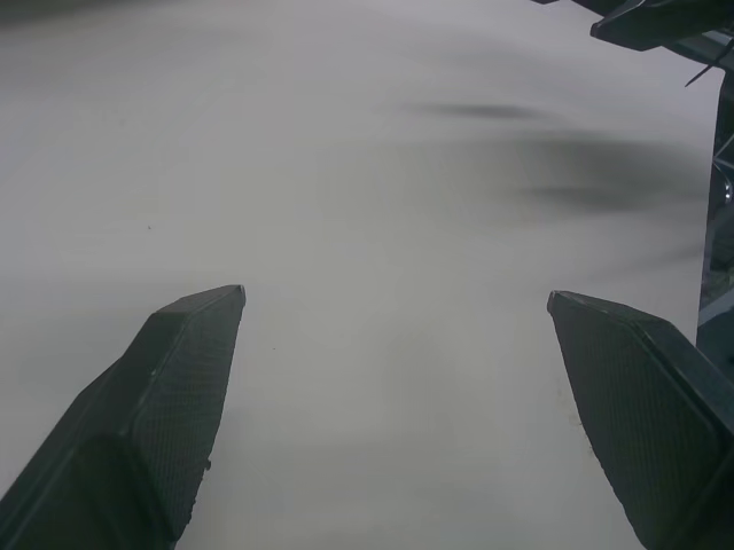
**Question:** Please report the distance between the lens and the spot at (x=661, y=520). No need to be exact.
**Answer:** ~6 centimeters.

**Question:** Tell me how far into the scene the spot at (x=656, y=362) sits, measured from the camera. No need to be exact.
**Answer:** ~7 centimeters.

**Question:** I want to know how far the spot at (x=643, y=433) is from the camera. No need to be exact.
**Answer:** ~7 centimeters.

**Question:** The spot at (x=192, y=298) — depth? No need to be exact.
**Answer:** ~9 centimeters.

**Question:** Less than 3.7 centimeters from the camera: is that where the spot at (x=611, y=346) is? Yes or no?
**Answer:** No.

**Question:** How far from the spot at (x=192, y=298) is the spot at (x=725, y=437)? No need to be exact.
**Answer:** ~9 centimeters.

